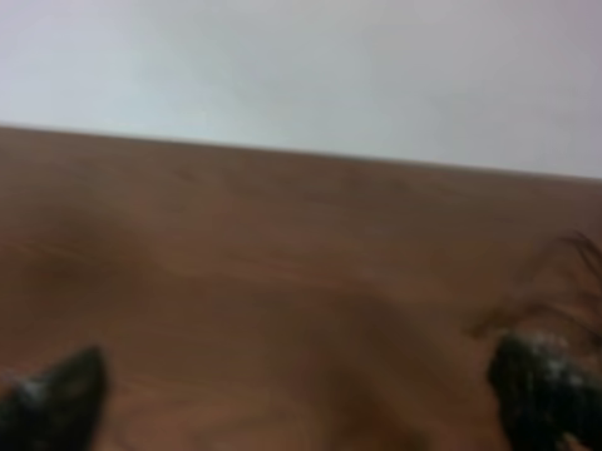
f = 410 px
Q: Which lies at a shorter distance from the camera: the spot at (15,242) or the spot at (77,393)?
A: the spot at (77,393)
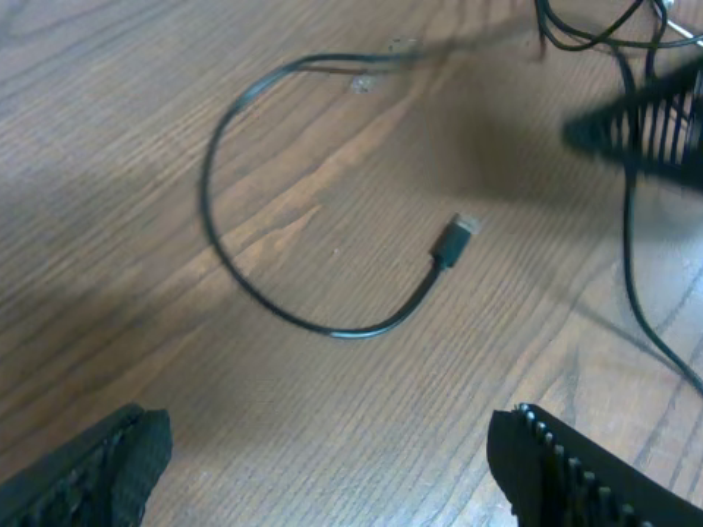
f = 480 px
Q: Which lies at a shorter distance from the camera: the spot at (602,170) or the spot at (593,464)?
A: the spot at (593,464)
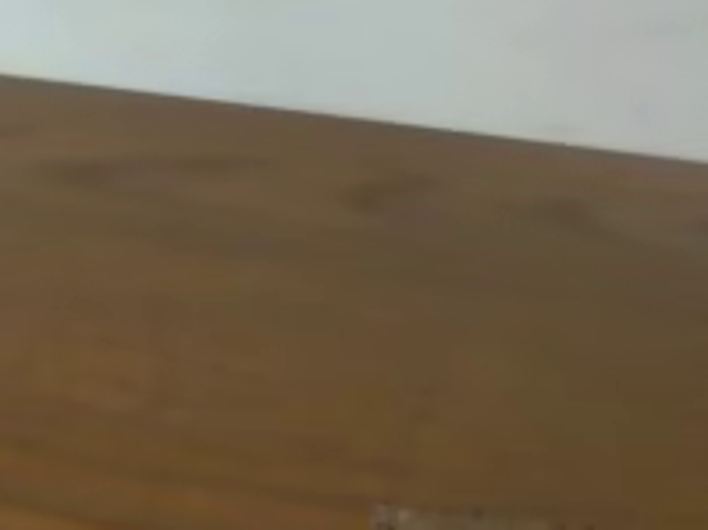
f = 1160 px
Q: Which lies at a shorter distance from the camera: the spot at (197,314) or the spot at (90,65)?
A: the spot at (197,314)
